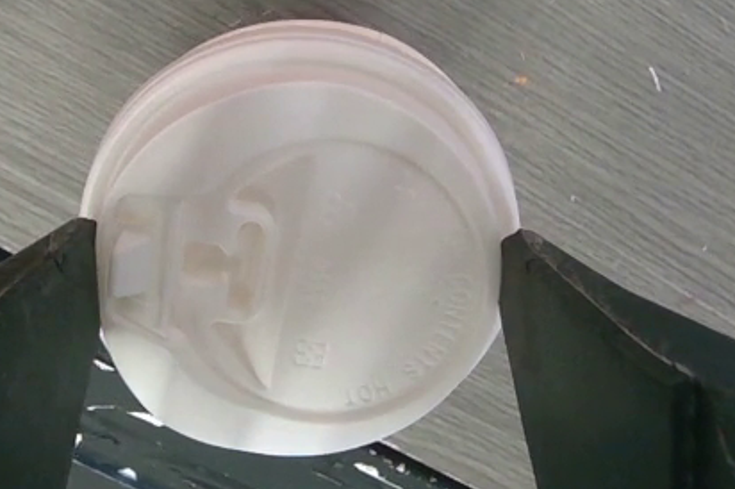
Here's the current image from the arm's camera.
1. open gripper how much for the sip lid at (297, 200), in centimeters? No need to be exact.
8 cm, roughly.
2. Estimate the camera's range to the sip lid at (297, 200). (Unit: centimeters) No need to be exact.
It's roughly 14 cm from the lens.
